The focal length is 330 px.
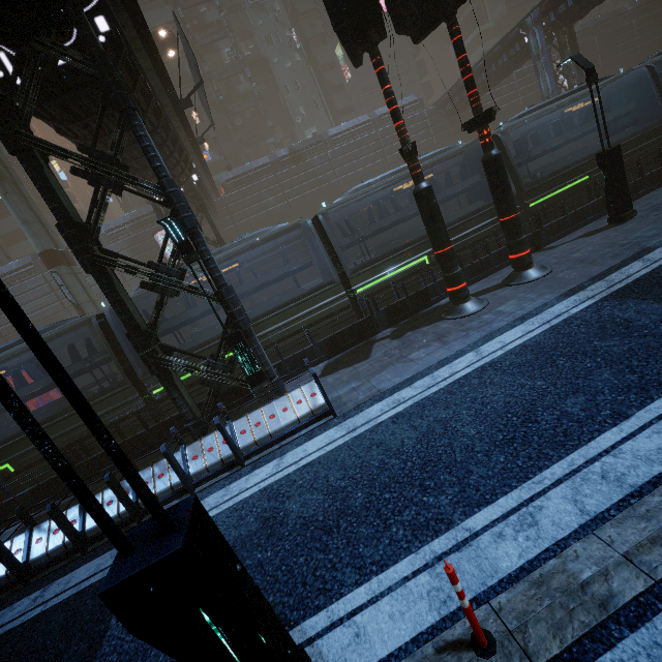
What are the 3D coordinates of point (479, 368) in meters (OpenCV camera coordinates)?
(3.10, 0.79, 6.91)

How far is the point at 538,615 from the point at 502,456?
1.97m

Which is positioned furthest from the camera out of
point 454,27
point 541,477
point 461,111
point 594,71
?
point 461,111

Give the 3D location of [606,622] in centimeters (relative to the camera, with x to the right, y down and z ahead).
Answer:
(224, 237, 269)

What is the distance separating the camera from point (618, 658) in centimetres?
250

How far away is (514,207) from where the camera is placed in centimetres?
994

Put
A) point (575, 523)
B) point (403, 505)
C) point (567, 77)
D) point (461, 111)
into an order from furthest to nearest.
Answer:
point (461, 111)
point (567, 77)
point (403, 505)
point (575, 523)

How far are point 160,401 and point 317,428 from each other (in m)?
7.31

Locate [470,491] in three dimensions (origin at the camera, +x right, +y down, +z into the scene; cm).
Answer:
(182, 210, 432)

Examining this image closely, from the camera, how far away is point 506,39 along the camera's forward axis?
26.3 metres

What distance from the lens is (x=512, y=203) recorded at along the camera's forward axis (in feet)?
32.5

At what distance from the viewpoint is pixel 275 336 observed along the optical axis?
12.5 meters

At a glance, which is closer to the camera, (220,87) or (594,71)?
(594,71)

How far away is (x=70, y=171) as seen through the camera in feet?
25.9

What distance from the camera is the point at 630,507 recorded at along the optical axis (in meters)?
3.34

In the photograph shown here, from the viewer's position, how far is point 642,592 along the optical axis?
2750mm

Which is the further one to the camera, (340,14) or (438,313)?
(438,313)

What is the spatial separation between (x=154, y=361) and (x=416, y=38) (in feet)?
39.7

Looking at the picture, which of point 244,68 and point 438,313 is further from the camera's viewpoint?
point 244,68

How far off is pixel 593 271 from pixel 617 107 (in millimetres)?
12069

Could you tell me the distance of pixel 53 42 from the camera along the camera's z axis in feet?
24.4

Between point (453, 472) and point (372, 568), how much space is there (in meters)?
1.69

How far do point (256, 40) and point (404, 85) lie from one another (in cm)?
2058
